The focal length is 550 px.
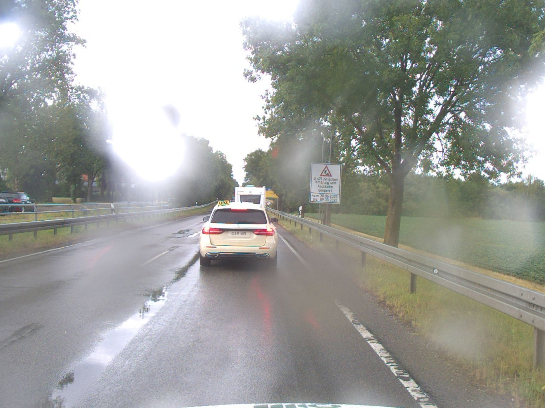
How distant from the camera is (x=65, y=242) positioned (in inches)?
772

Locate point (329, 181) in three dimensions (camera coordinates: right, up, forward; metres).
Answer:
(3.71, 1.38, 36.01)

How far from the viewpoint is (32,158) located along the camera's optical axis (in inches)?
2324

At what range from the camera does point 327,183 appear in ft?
118

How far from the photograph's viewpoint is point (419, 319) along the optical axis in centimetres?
711

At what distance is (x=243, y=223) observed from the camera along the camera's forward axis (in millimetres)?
12144

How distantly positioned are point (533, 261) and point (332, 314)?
23.2m

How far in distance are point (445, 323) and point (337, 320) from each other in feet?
4.59

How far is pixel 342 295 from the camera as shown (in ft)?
30.2

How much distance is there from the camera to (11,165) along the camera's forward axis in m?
54.2

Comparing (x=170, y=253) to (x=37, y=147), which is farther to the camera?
(x=37, y=147)

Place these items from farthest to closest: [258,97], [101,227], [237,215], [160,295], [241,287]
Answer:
[258,97], [101,227], [237,215], [241,287], [160,295]

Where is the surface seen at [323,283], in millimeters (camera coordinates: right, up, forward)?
(955, -1437, 10433)

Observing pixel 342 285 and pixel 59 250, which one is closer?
pixel 342 285

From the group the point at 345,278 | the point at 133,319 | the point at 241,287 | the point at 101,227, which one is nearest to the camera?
the point at 133,319

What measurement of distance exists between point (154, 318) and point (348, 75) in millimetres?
12349

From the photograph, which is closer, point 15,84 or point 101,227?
point 101,227

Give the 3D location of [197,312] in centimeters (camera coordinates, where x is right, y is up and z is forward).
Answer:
(-105, -145, 767)

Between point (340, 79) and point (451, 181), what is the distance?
399 inches

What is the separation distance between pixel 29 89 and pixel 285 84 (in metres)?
37.9

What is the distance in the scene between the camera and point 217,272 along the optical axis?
1191 centimetres

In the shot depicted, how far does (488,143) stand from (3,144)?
1681 inches

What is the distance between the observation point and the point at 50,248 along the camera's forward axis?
58.0 feet
